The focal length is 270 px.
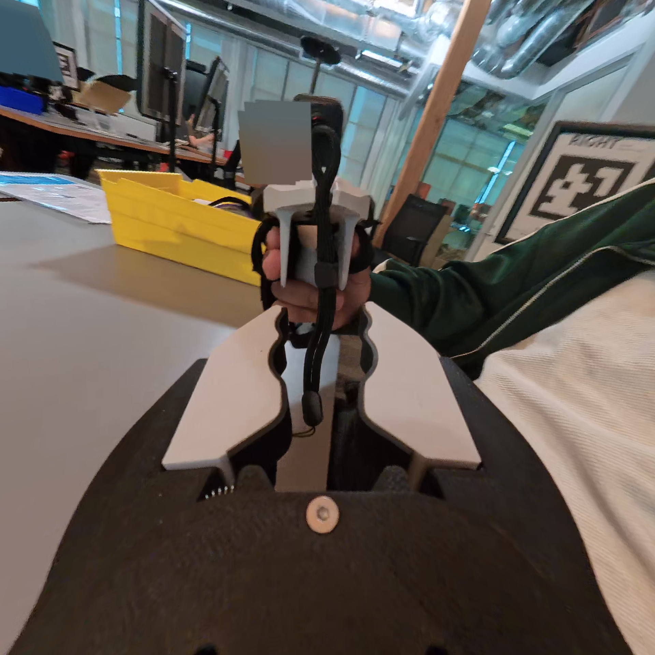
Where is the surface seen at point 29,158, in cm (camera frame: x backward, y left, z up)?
(-188.4, 204.3, 116.1)

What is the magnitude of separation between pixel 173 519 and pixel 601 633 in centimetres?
7.0

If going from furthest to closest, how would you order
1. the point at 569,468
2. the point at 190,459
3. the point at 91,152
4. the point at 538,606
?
the point at 91,152, the point at 569,468, the point at 190,459, the point at 538,606

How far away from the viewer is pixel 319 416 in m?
0.151

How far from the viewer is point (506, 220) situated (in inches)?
31.53

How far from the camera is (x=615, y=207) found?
29.7 centimetres

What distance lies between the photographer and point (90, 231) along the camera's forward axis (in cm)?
44.7

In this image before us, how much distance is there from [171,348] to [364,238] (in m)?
0.208

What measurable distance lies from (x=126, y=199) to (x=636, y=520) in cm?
59.8

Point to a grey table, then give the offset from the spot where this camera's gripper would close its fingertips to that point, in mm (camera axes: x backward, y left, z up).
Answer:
(88,336), offset (-103, 213, -18)

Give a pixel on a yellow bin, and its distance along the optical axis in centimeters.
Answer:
(166, 216), 39.8 centimeters

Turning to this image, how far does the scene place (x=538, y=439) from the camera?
0.212 meters

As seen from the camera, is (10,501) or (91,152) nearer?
(10,501)

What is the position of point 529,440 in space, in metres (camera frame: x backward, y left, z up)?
(-0.214, -0.157, -0.088)

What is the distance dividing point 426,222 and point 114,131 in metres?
2.672

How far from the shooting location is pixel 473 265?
370 mm

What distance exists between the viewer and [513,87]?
10.795 feet

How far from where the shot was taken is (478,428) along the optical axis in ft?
0.228

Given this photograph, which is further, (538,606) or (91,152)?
(91,152)
